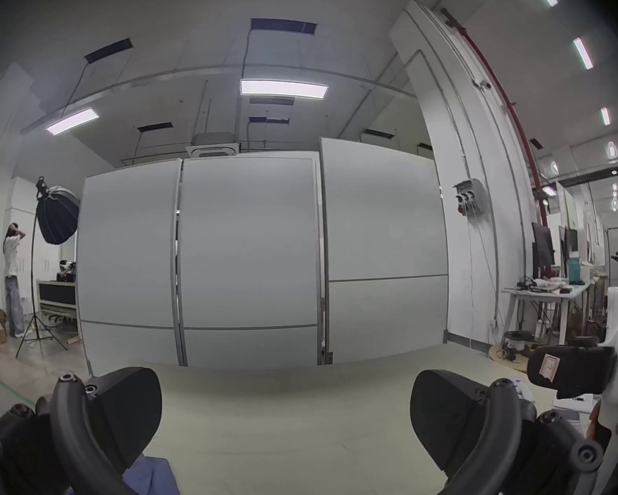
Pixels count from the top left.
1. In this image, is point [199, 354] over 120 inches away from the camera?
No.
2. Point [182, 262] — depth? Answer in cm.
Around 134.4 centimeters.
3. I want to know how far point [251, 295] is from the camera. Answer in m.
I'd say 1.422 meters.
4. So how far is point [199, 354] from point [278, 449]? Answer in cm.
Best guess: 109.1 centimeters.
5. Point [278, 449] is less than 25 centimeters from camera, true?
No.
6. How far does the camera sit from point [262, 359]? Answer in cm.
It's roughly 138.5 centimeters from the lens.
